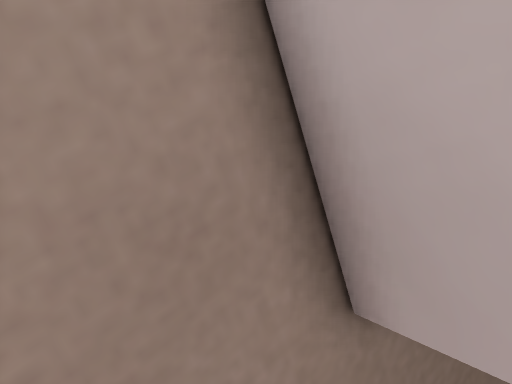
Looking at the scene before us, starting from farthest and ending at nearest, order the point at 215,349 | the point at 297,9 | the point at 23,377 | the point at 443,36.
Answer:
the point at 215,349, the point at 297,9, the point at 23,377, the point at 443,36

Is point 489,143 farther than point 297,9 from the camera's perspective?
No

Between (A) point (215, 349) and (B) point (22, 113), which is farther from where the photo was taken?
(A) point (215, 349)

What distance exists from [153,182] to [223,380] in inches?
4.46

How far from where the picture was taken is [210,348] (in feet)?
0.786

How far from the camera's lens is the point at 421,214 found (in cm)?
21.5

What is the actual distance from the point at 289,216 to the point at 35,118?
0.136 metres

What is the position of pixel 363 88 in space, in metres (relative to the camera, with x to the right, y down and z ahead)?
(0.046, -0.045, 0.205)

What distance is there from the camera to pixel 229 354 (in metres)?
0.248

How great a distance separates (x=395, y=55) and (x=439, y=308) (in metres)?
0.127

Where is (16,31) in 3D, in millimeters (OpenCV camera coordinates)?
(-85, -57, 169)

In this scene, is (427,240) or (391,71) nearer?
(391,71)

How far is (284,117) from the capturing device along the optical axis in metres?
0.248

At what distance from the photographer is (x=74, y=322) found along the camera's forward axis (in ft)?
0.644

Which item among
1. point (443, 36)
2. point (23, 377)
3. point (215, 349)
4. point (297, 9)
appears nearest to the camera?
point (443, 36)

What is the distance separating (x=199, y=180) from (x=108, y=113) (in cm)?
5.2

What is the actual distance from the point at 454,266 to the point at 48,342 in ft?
0.580

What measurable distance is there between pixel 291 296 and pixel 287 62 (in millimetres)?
128

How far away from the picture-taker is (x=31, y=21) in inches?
6.75

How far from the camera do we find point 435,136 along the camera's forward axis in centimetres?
18.9

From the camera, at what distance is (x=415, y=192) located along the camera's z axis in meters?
0.211

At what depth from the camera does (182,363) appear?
0.231 m

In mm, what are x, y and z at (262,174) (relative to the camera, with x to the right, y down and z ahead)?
(3, -9, 244)
